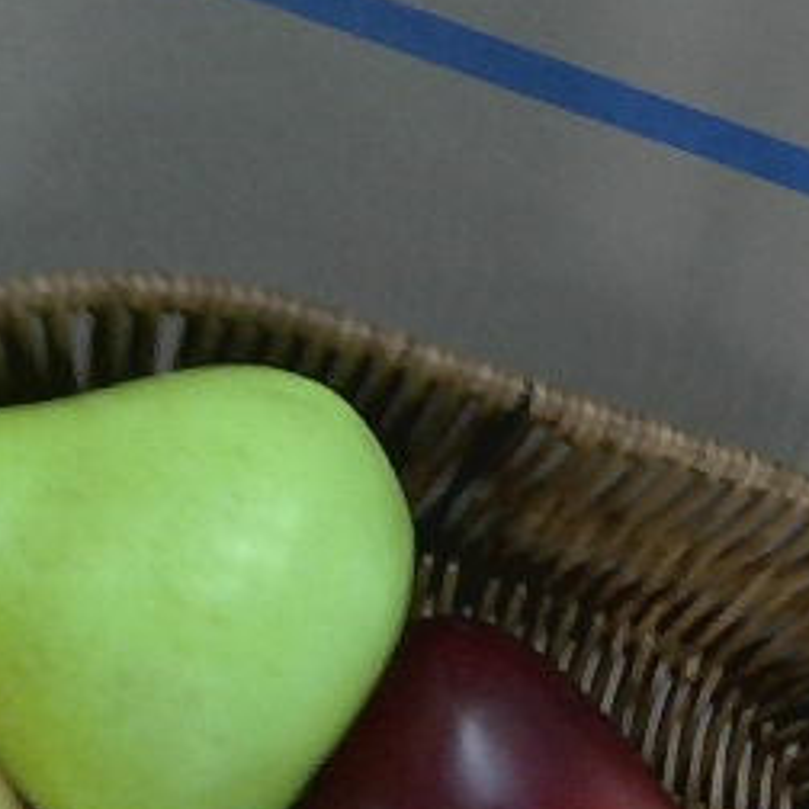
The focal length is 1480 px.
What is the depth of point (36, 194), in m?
0.259
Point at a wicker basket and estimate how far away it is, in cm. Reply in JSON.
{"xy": [762, 624], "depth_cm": 26.3}
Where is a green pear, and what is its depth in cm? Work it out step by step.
Pixel: (149, 576)
Opposite edges: (8, 409), (326, 750)
Size in the image = sqrt((326 - 8)^2 + (750 - 409)^2) = 466 px
Actual size: about 6.3 cm
Distance = focal length * actual size / size in the image = 1480 * 6.3 / 466 = 20.0 cm
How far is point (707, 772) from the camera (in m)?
0.267
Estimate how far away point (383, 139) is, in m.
0.278
